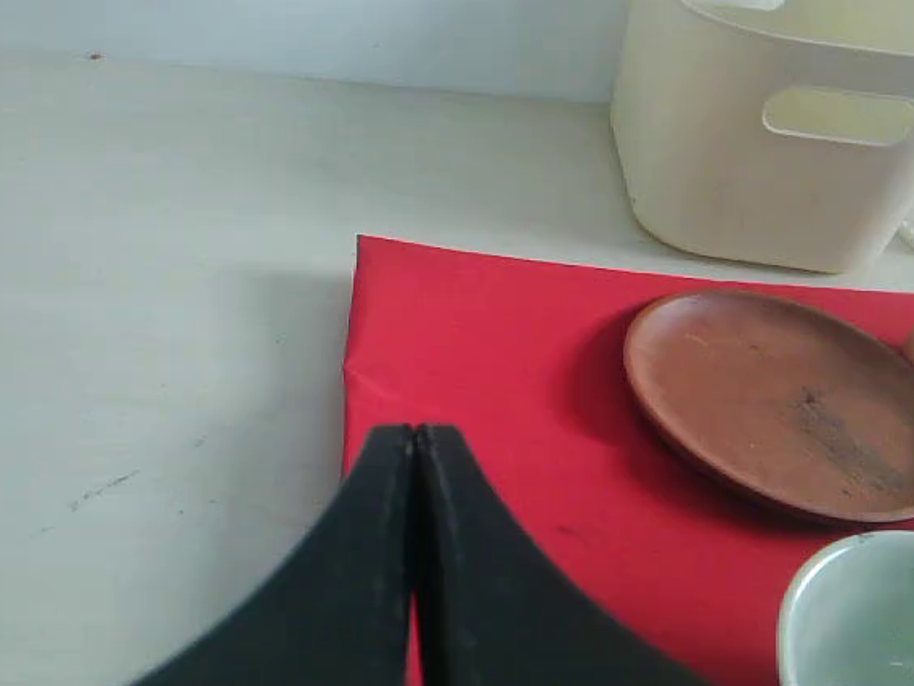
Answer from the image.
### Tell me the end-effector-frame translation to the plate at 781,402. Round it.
17 centimetres to the right, 11 centimetres down and 22 centimetres forward

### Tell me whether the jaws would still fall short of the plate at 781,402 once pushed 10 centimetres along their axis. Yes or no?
yes

